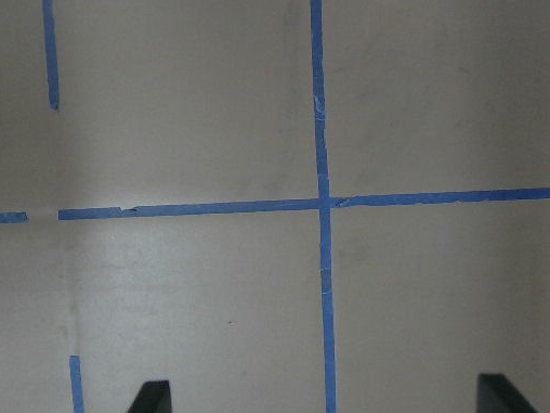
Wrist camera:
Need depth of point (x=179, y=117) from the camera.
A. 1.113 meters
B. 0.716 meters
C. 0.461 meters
C
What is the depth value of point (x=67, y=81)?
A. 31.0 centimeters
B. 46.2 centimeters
B
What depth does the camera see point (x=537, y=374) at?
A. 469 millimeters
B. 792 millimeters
A
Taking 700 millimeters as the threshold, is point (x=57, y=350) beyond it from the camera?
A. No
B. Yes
A
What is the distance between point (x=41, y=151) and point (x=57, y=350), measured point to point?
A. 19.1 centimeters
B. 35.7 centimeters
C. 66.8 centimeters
A
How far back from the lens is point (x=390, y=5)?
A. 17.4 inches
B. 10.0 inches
A
